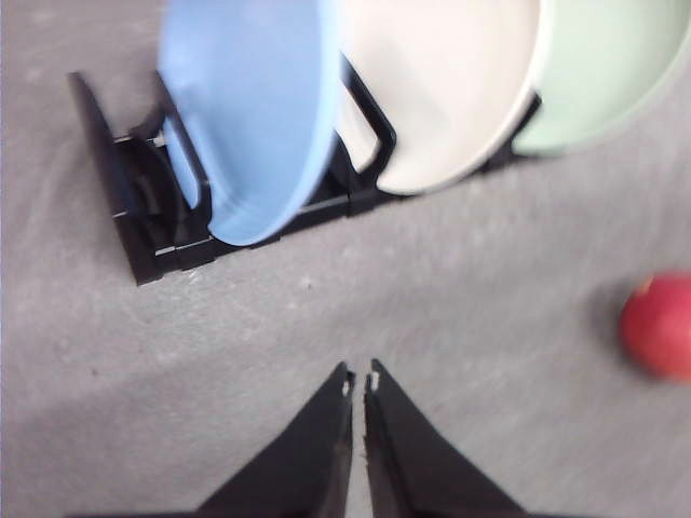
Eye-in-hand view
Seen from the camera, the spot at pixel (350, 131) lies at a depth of 40.6 cm.
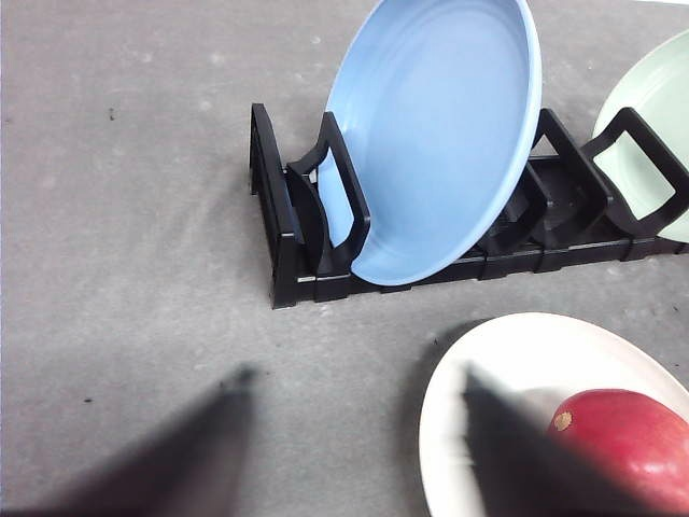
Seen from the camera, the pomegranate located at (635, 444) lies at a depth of 24.2 cm.
